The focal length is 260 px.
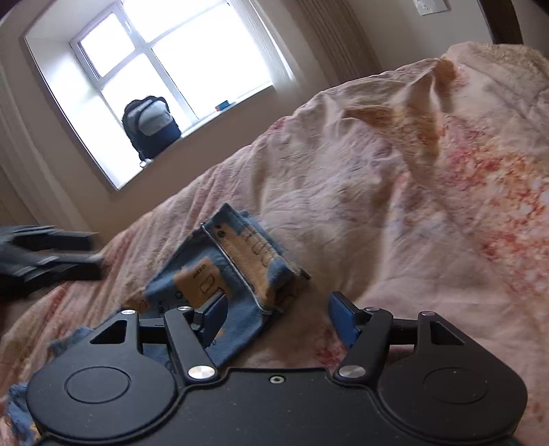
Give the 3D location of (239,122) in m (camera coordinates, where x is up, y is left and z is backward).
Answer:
(0.696, 0.248, -1.441)

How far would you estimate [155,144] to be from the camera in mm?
1470

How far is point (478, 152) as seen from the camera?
156 mm

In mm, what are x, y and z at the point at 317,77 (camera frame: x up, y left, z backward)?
(853, -199, -1170)

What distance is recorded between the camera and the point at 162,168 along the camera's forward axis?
1.481 metres

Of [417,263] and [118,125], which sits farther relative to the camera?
[118,125]

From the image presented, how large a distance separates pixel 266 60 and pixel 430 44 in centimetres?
89.0

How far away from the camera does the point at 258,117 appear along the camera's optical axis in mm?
1439

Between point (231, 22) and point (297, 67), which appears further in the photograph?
point (231, 22)

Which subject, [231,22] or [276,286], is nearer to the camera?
[276,286]

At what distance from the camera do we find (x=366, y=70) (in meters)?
1.134

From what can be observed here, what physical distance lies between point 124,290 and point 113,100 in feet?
7.441

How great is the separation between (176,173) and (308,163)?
1.470 m

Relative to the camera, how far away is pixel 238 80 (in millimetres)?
1760

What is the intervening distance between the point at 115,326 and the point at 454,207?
0.207 m

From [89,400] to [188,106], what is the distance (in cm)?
210.0

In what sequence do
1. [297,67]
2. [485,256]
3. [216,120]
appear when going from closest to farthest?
[485,256]
[297,67]
[216,120]

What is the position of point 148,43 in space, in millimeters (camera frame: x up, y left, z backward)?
(1646, 1118, -1485)

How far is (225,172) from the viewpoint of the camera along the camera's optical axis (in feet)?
1.091

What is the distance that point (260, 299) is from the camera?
16.2 cm

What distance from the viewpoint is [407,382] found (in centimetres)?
4.8

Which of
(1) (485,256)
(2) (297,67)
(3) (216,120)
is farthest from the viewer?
(3) (216,120)

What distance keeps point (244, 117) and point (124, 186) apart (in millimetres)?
922
